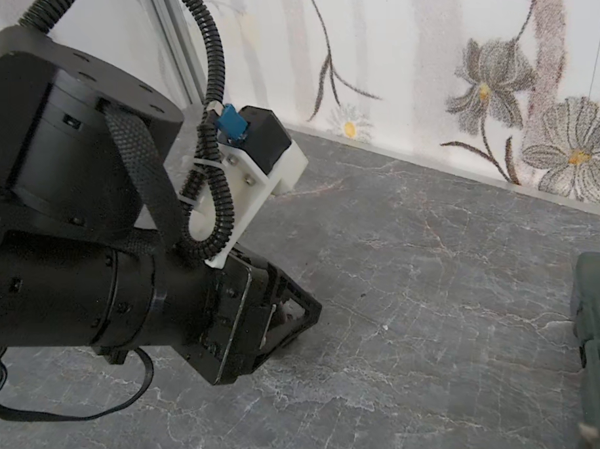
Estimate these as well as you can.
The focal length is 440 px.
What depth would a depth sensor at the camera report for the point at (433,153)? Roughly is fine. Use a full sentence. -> The distance from the camera to the point at (433,153) is 20 in.
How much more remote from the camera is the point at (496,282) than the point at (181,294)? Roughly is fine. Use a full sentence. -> The extra depth of the point at (496,282) over the point at (181,294) is 4 in.
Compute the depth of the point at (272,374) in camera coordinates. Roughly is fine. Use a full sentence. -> The point at (272,374) has a depth from the camera of 13 in.
